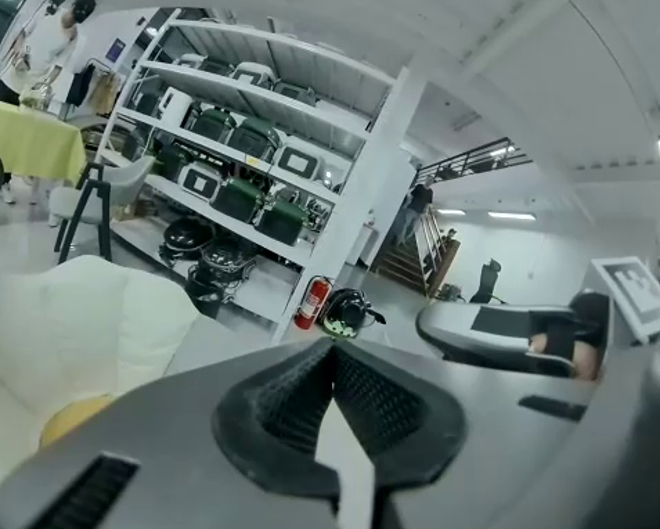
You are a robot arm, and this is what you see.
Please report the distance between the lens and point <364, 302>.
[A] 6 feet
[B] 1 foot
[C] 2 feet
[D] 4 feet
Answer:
A
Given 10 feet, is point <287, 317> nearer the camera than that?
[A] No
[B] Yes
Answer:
B
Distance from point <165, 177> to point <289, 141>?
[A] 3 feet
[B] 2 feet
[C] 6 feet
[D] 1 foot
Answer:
A
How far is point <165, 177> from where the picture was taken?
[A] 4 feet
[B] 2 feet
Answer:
A
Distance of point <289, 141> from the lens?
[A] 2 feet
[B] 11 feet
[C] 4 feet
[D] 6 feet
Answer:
C
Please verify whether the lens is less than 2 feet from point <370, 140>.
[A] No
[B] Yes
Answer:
A
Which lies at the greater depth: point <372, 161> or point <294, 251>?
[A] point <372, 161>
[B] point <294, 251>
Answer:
A
